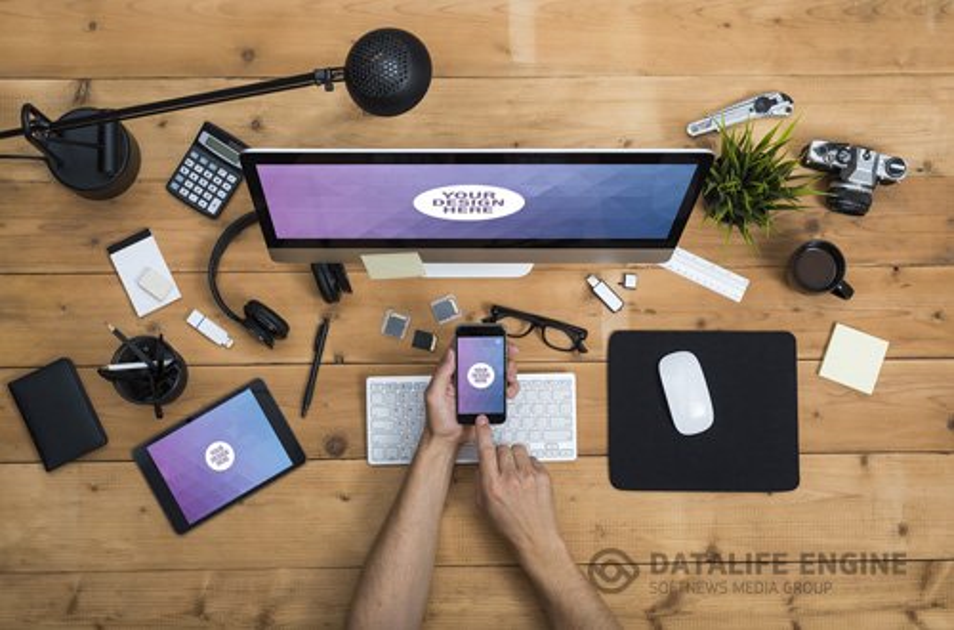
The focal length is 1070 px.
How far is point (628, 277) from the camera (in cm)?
144.5
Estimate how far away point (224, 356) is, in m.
1.439
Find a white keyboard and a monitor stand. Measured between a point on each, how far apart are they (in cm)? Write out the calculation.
White keyboard: at (521, 426), depth ≈ 142.9 cm
Monitor stand: at (476, 270), depth ≈ 143.1 cm
Offset in the image plane ≈ 21.8 cm
Depth offset = 143.1 − 142.9 = 0.2 cm
Total distance = √(offset in the image plane² + depth offset²) = √(21.8² + 0.2²) = 21.8 cm
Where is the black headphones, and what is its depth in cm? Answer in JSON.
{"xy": [258, 310], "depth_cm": 139.9}
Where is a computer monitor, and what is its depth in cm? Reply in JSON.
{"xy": [472, 203], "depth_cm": 125.9}
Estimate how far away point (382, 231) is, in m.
1.307
